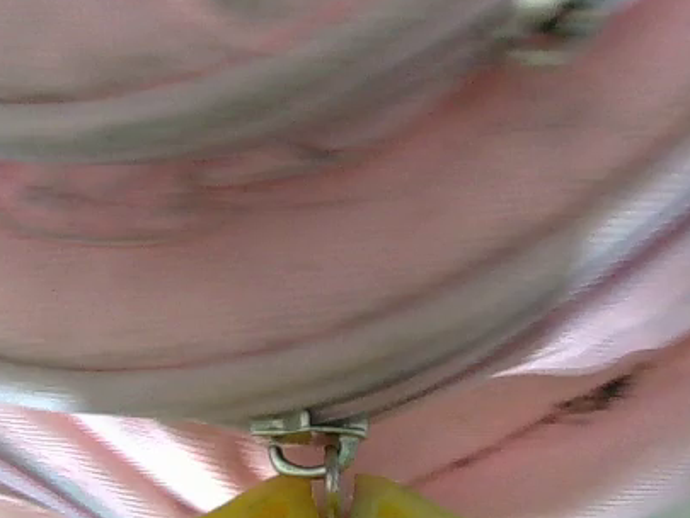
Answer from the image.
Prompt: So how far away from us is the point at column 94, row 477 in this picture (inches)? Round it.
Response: Estimated at 5 inches.

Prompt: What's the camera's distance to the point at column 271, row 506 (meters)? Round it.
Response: It's roughly 0.08 meters from the lens.

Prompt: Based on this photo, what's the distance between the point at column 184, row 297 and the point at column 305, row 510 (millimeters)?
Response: ~42 millimeters

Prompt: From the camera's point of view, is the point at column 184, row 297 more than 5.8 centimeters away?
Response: yes

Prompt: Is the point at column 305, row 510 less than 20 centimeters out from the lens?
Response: yes

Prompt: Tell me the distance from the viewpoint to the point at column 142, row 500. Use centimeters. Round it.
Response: It's roughly 12 centimeters from the lens.

